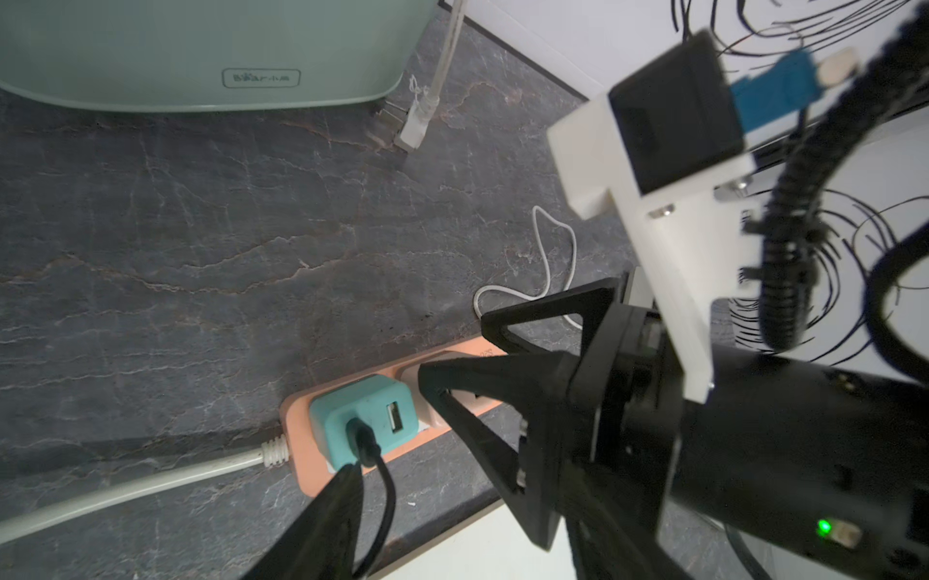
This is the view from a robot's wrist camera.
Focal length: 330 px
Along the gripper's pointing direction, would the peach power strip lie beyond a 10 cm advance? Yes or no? no
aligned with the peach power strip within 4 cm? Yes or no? no
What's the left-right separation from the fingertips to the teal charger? left: 4.3 cm
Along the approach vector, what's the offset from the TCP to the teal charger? 6.2 cm
